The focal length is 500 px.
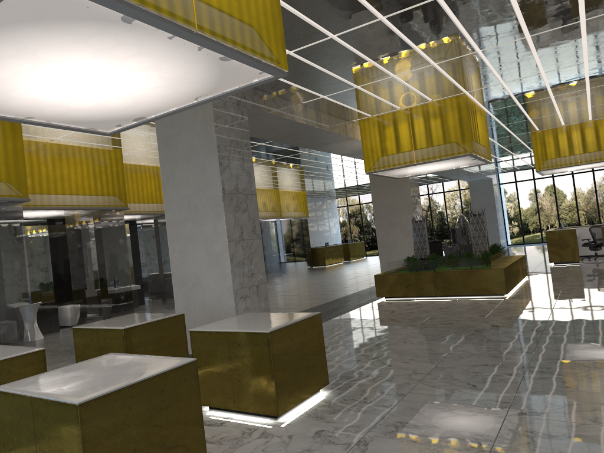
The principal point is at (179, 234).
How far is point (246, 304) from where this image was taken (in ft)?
34.7

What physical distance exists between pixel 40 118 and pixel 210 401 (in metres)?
4.39

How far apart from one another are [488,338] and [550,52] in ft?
22.7

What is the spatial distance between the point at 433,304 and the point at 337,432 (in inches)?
403

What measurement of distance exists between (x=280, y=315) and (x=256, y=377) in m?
1.39

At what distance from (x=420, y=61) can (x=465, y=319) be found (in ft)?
19.6

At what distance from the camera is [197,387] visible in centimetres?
508

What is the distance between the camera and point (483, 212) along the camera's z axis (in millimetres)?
16756

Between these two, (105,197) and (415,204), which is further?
(415,204)

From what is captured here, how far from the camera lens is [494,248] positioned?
17.5 meters

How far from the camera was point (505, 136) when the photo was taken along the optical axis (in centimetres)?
2268

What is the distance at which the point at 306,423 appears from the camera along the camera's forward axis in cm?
617

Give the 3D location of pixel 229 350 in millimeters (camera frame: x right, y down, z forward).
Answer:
(655, 1537, 6641)

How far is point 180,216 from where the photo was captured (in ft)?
36.3

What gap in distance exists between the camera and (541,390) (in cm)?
644

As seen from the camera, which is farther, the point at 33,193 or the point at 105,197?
the point at 105,197

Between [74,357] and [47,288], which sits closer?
[74,357]

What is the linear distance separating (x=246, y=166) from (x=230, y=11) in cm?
638

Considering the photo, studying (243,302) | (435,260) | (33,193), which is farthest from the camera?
(435,260)

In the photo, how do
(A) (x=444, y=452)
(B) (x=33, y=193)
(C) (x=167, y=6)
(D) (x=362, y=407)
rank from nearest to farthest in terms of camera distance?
(C) (x=167, y=6)
(A) (x=444, y=452)
(D) (x=362, y=407)
(B) (x=33, y=193)

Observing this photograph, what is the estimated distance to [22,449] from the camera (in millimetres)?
4484

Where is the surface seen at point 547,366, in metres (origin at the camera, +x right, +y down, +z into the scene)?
(5.42, 1.96, 7.44)

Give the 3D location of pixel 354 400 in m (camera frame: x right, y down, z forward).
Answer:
(2.35, 2.26, 6.82)
